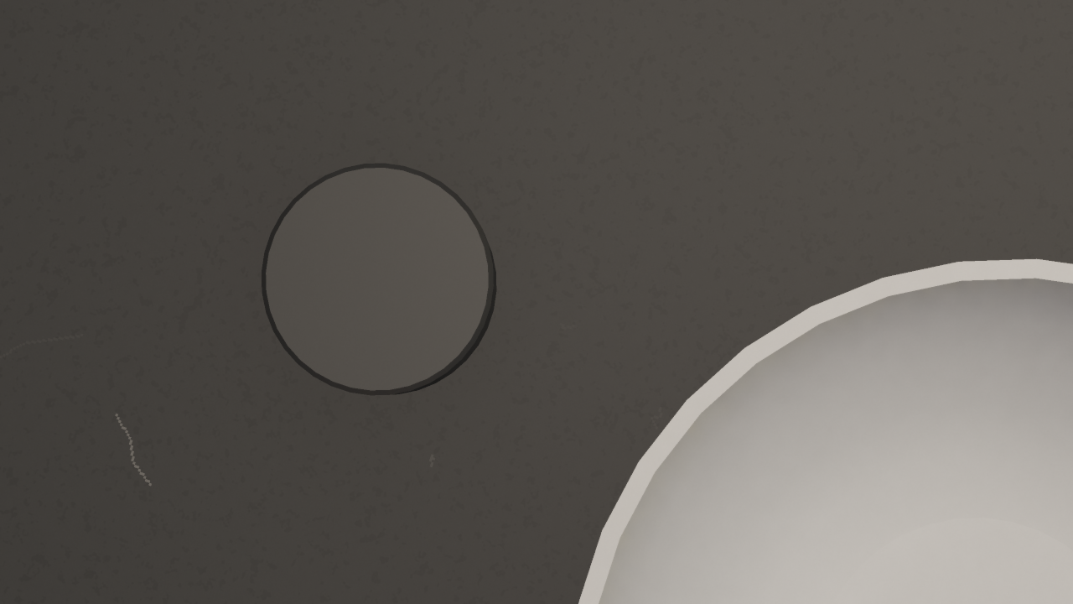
How far away from the viewer does the cylinder at (378, 279) sit?
(A) 16.3cm
(B) 28.0cm
(C) 48.0cm
-> C
How far away from the viewer does the point at (770, 345) sit?
(A) 46.1cm
(B) 21.8cm
-> A
How far away from the viewer does the point at (868, 361) sit?
(A) 48.3cm
(B) 27.1cm
-> A
How far away from the viewer does the point at (620, 571) sit?
(A) 178.7cm
(B) 47.0cm
(C) 91.6cm
-> B
How far away from the viewer does the point at (391, 169) sit?
(A) 48.1cm
(B) 24.7cm
-> A
How far away from the viewer does the point at (908, 59) sit?
(A) 101.8cm
(B) 50.8cm
(C) 204.1cm
-> B
What is the distance between the point at (868, 361) and the cylinder at (378, 279), measured point to point?
(A) 8.1cm
(B) 0.9cm
(C) 1.9cm
(D) 3.9cm
-> A
Depth reading at the point at (209, 449)?
(A) 33.4cm
(B) 76.9cm
(C) 116.7cm
(D) 50.7cm
-> D
